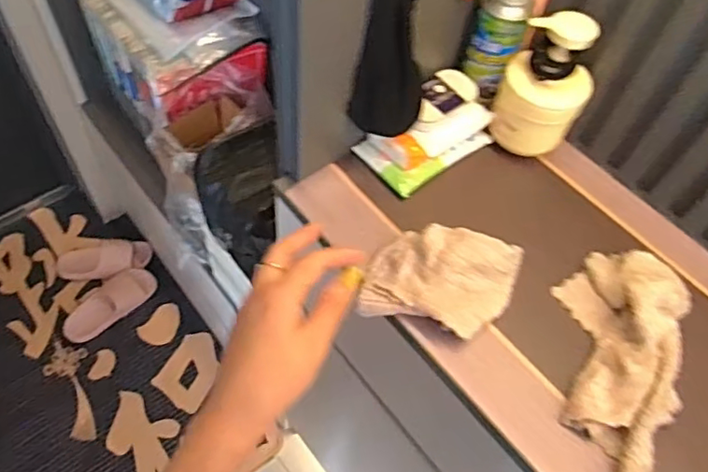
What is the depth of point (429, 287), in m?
0.487
